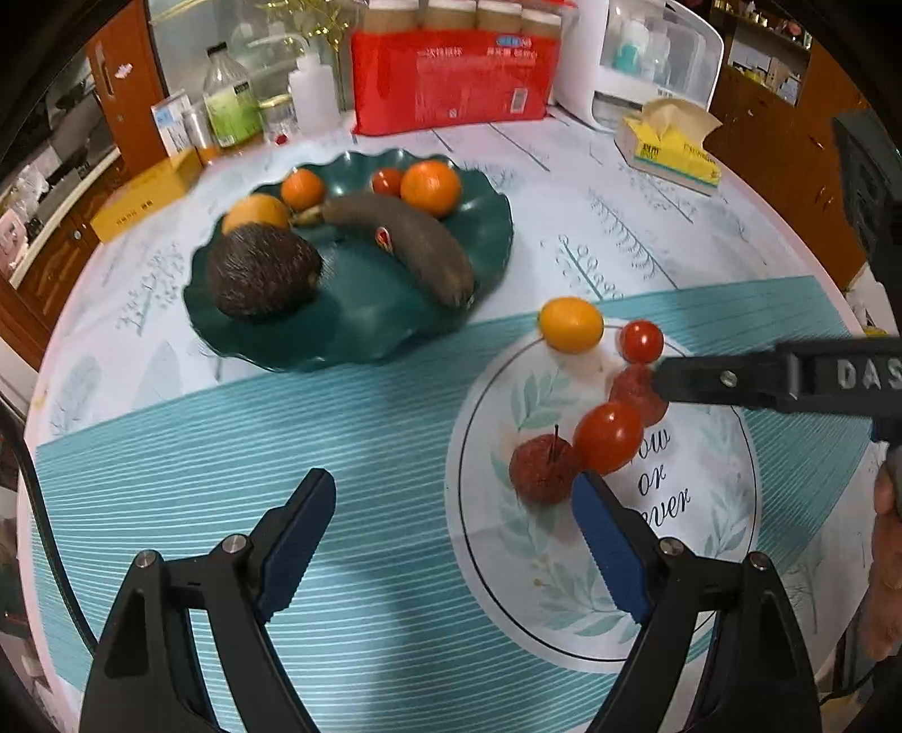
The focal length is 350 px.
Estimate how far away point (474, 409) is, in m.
0.17
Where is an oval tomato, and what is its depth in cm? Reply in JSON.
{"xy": [609, 437], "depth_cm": 13.7}
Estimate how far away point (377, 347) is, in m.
0.17
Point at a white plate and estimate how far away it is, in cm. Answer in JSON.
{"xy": [711, 542], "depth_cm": 13.5}
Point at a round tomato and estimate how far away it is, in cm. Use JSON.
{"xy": [641, 340], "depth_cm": 17.3}
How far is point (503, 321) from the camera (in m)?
0.20
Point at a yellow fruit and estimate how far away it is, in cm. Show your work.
Pixel: (571, 325)
Edge pixels: (570, 296), (570, 354)
Span in pixels = 354 - 296 = 58 px
Real span ~ 3.1 cm
Distance = focal length * real span / span in pixels = 350 * 3.1 / 58 = 18.7 cm
